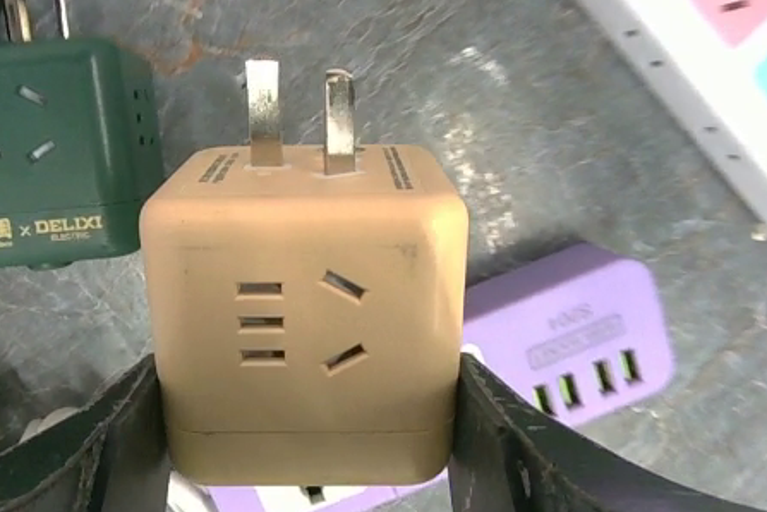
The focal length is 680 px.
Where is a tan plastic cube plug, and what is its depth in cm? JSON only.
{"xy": [304, 325], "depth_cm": 11.5}
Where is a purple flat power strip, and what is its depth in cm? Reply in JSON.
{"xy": [570, 342], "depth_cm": 21.8}
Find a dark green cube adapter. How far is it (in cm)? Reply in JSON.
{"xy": [21, 162], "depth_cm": 17.2}
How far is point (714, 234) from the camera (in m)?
0.245
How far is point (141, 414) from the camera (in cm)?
11.8
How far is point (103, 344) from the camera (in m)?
0.242
